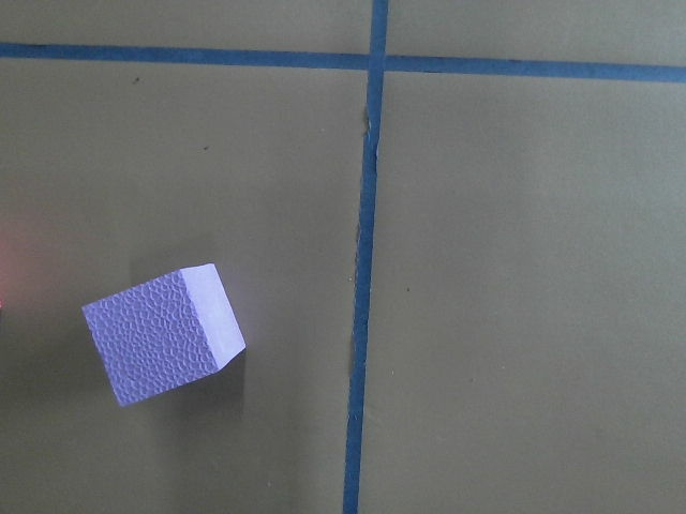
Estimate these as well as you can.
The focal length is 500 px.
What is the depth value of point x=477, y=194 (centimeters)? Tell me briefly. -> The z-distance from the camera to point x=477, y=194 is 32.7 centimeters.
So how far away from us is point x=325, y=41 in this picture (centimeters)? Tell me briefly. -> The camera is separated from point x=325, y=41 by 32.8 centimeters.
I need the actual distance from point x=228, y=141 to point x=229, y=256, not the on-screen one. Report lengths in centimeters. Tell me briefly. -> Point x=228, y=141 and point x=229, y=256 are 7.7 centimeters apart.
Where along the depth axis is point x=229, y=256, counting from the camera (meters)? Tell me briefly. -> Seen from the camera, point x=229, y=256 lies at a depth of 0.335 meters.
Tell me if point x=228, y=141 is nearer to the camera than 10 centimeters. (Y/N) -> N
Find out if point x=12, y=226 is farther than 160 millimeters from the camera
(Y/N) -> Y
